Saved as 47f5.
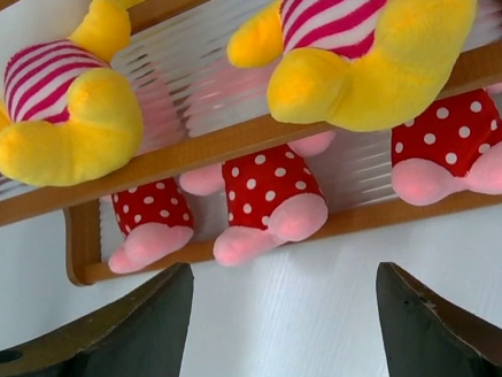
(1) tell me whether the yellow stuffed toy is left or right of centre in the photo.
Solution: Right
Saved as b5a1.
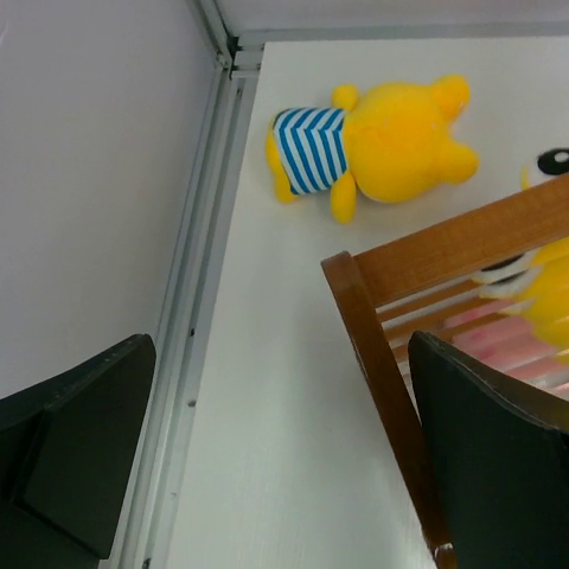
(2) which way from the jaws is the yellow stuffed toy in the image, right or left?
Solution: Right
